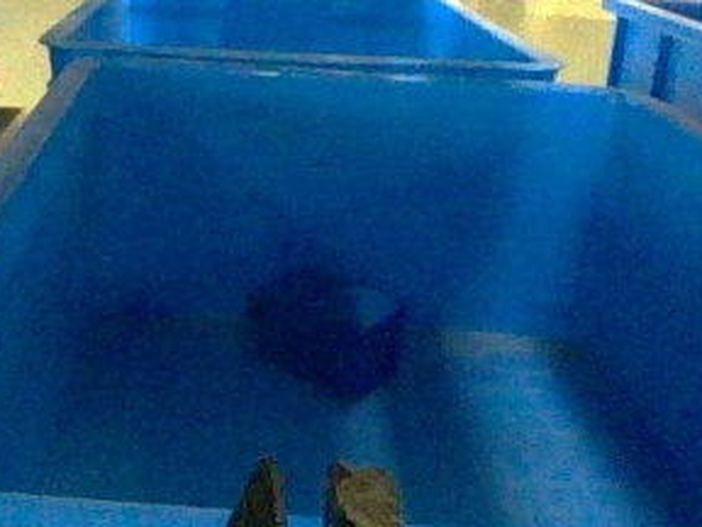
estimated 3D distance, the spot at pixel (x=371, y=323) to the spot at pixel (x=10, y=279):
22.7 cm
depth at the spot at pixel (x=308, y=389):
53.5 cm
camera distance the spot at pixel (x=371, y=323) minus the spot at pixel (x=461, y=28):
-32.5 cm
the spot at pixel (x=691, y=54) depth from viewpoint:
84.5 cm
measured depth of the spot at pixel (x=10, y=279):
32.6 cm
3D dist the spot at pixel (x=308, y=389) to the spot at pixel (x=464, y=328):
12.1 cm
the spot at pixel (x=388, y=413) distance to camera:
52.7 cm
